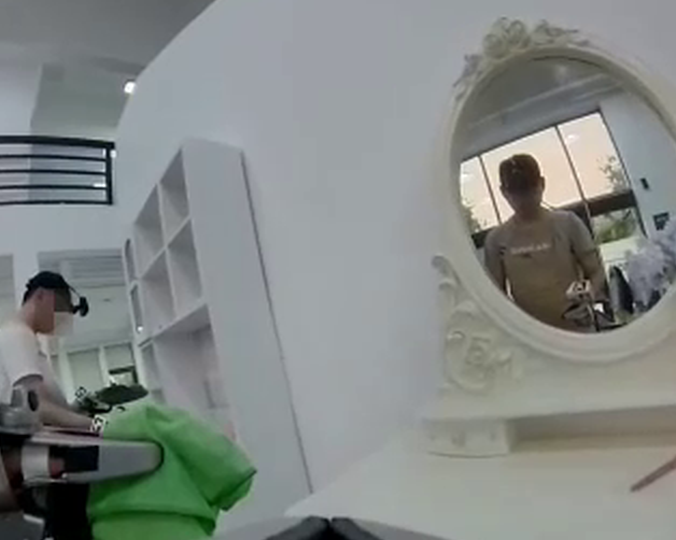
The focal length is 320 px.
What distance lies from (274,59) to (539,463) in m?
1.557

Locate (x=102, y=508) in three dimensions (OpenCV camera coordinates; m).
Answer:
(-0.183, 0.169, 0.169)

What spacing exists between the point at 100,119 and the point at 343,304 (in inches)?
179.48

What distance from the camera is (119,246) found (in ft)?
9.398

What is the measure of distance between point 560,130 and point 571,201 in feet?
0.518

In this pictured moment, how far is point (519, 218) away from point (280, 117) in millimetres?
932

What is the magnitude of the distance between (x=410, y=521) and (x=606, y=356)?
477 millimetres

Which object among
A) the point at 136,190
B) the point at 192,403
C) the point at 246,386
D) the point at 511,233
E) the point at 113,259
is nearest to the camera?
the point at 511,233

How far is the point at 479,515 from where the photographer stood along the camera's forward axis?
1.145 feet

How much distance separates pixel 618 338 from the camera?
49.8 centimetres

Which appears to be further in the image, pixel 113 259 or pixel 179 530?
pixel 113 259

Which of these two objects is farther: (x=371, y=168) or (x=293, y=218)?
(x=293, y=218)

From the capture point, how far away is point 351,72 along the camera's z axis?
100.3 centimetres

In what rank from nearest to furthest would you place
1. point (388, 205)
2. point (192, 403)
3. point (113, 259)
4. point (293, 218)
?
1. point (388, 205)
2. point (293, 218)
3. point (192, 403)
4. point (113, 259)

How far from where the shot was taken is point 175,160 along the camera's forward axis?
1.290 metres

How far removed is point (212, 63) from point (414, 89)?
4.296 ft

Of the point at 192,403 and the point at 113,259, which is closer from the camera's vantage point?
the point at 192,403

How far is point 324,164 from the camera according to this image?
1070 mm

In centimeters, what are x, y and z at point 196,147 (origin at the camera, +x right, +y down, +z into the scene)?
(-54.6, -50.4, 125.6)

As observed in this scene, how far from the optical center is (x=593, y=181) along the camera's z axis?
58.4 cm

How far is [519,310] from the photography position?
2.071 feet

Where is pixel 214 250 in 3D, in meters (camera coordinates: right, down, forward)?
(-0.445, -0.081, 1.161)

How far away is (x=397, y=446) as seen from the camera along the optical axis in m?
0.692
